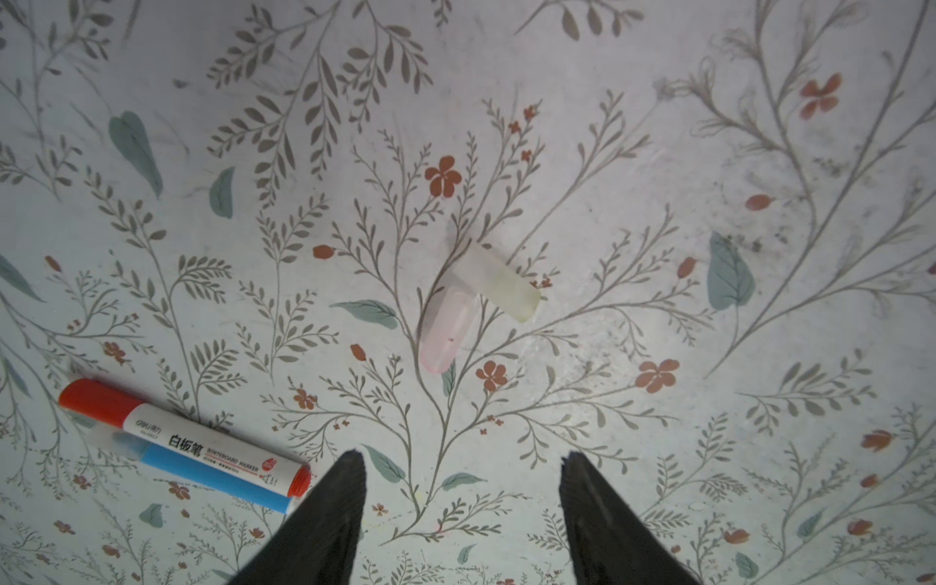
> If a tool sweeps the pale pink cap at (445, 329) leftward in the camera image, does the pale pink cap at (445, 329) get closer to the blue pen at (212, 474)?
yes
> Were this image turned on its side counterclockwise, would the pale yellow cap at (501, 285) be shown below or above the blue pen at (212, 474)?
above
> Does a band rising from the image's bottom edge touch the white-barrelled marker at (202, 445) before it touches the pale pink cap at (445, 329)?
yes
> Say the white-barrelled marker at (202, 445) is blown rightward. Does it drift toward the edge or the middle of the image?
the middle
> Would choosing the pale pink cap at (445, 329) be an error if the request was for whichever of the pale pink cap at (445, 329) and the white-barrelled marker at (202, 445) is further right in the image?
no
